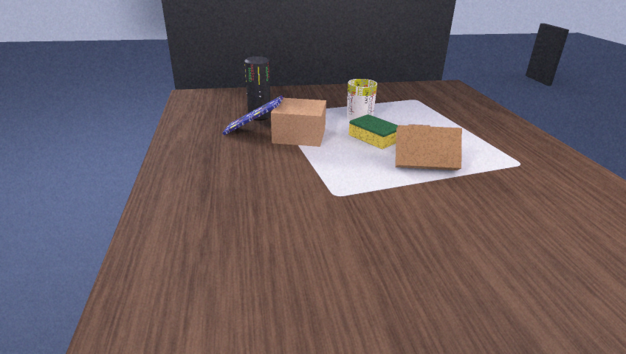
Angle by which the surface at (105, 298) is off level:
0°
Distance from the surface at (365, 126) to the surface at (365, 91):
11 cm
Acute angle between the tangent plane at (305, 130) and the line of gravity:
0°
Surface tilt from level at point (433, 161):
52°
